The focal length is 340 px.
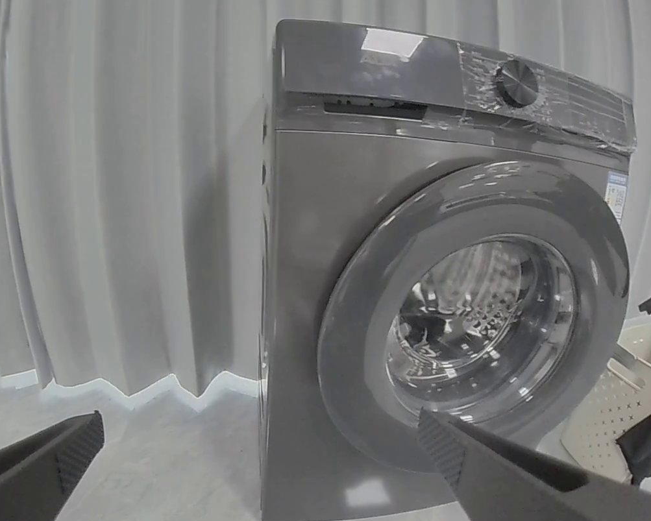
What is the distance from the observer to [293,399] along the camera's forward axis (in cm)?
46.7

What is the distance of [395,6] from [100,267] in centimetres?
103.1

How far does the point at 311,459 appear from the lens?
516 millimetres

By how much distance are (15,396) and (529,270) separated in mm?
1344

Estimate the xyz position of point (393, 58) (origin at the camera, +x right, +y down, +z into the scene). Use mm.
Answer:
(85, -225, 348)

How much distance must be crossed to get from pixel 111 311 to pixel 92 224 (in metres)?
0.23

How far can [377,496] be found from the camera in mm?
590

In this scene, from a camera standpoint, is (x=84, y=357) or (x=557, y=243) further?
(x=84, y=357)

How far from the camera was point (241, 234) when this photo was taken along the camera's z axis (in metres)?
0.84

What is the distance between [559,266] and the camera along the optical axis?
48.5 centimetres

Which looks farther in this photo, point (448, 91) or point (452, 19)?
point (452, 19)

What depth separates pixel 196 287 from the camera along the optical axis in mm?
810

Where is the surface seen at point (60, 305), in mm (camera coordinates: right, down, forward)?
(-718, 134, 741)

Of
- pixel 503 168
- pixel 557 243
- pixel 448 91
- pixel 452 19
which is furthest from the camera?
pixel 452 19

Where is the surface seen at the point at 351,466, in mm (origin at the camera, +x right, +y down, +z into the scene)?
(57, 355, 541)

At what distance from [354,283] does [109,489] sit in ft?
2.35

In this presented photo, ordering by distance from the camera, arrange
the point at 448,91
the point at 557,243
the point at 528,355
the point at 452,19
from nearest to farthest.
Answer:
the point at 448,91 < the point at 557,243 < the point at 528,355 < the point at 452,19

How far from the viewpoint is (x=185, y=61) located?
62.8 cm

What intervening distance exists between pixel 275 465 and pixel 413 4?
1.08 meters

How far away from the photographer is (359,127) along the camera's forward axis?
0.37m

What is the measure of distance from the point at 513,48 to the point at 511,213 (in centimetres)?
67.5

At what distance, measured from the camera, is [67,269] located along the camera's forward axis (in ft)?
2.41

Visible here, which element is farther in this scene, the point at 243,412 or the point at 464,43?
the point at 243,412
